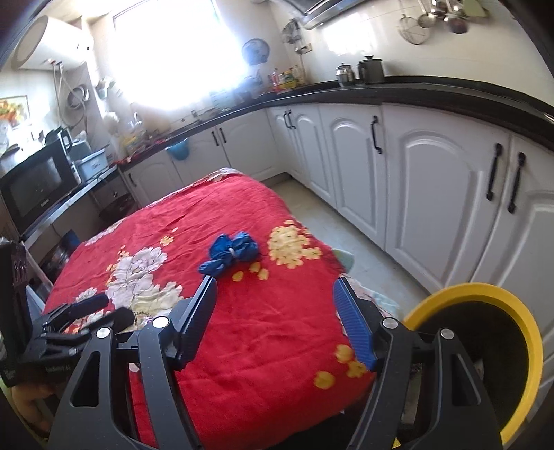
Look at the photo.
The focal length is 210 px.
Q1. Which is farther from the spot the photo was taken from, the point at (x=119, y=213) or the point at (x=267, y=268)? Return JSON.
A1. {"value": "point at (x=119, y=213)"}

Q2. does the point at (x=207, y=338) exceed 130 millimetres in distance from the camera
Return JSON.
A2. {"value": true}

Q3. Give the 3D distance separating the point at (x=207, y=338) and the point at (x=333, y=345). I need it in millimetres. A rough figure will do. Return JSON.
A3. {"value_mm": 141}

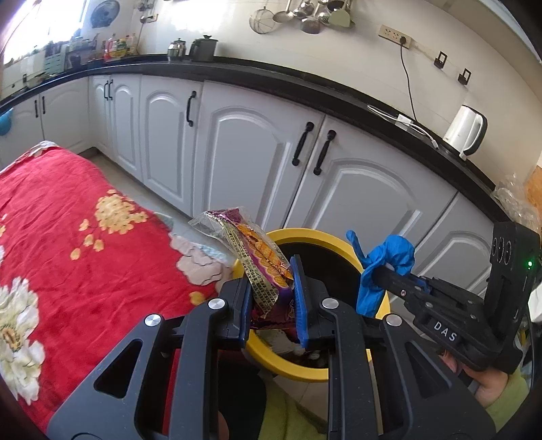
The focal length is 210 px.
Q4. Which is farther from the spot the photo was taken from, the point at (x=274, y=341) or the long black bench located at (x=271, y=79)? Return JSON.
A4. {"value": "long black bench located at (x=271, y=79)"}

Q5. does the crinkly snack wrapper located at (x=257, y=257) exceed 50 millimetres in distance from the camera
Return JSON.
A5. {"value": true}

Q6. Give the 3D distance separating the long black bench located at (x=271, y=79) and the crinkly snack wrapper located at (x=257, y=257). I need it in millimetres. A rough figure will do. Return JSON.
A6. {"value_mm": 476}

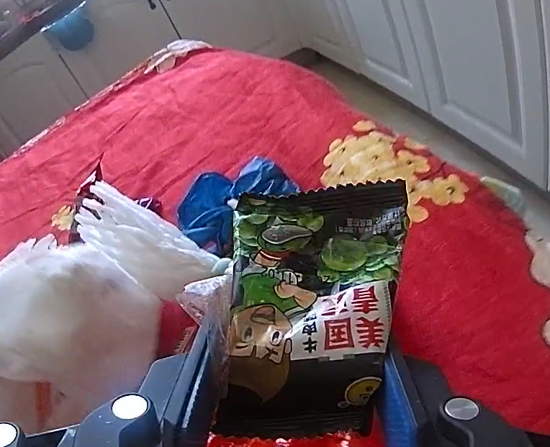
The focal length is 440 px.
Q7. Which is farther from the spot the photo was taken from, the point at (x=322, y=138) or the point at (x=259, y=423)? Return JSON.
A7. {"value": "point at (x=322, y=138)"}

Q8. does the point at (x=462, y=29) exceed 2000 millimetres in distance from the camera
Return JSON.
A8. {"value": false}

Q9. Give the 3D distance separating the point at (x=62, y=371) and the point at (x=434, y=317). I need it in millimetres. A rough figure will do. Return JSON.
A9. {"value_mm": 140}

